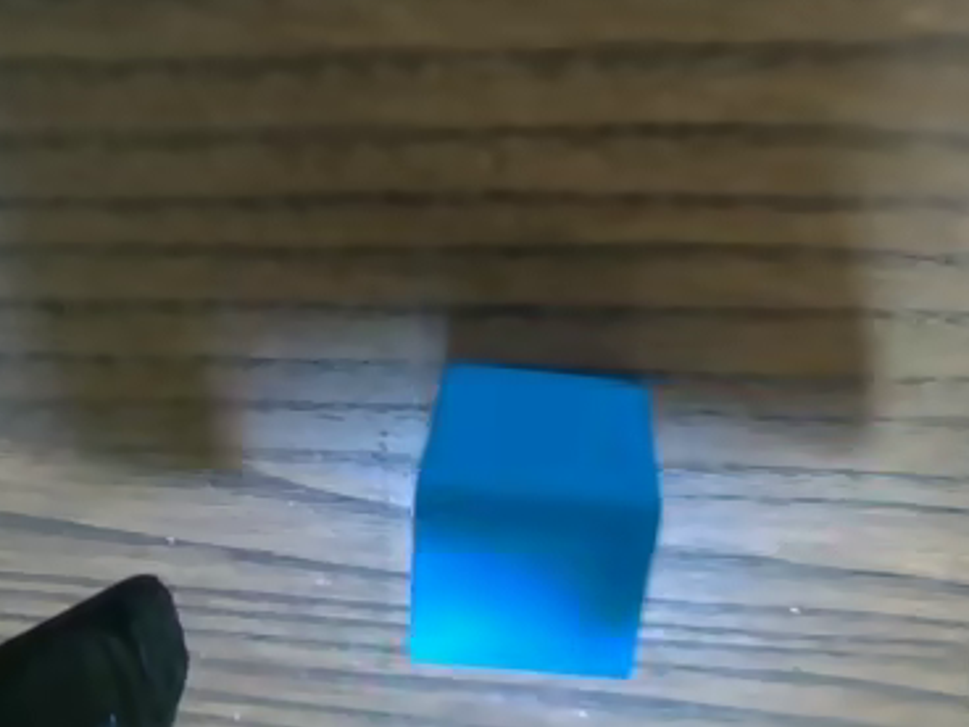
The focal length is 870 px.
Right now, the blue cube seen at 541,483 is 20 millimeters from the gripper tips.
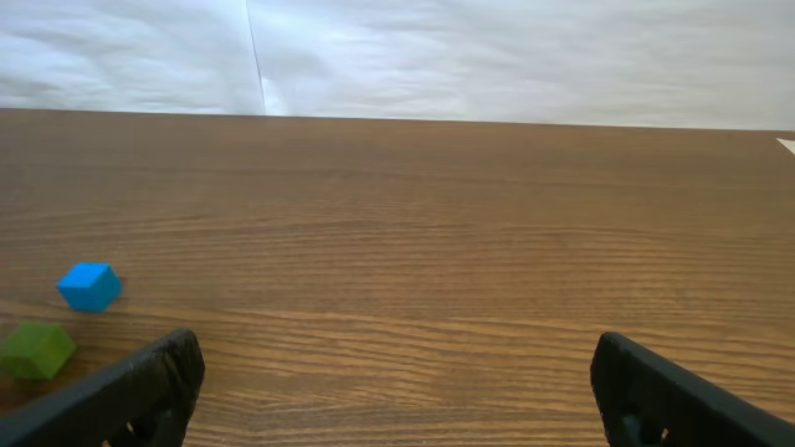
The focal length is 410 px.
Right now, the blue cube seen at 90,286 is 306 millimeters from the gripper tips.
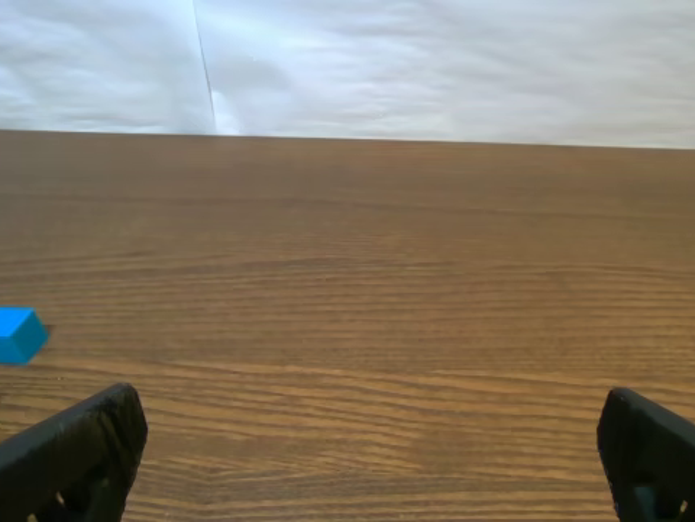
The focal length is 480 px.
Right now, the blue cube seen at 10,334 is 306 millimeters from the gripper tips.
